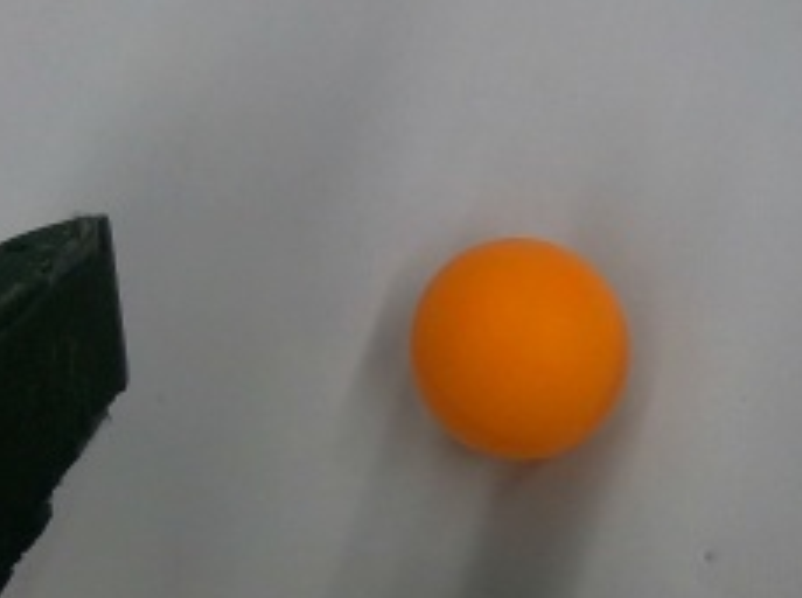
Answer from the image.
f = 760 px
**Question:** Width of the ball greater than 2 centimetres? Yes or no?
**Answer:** yes

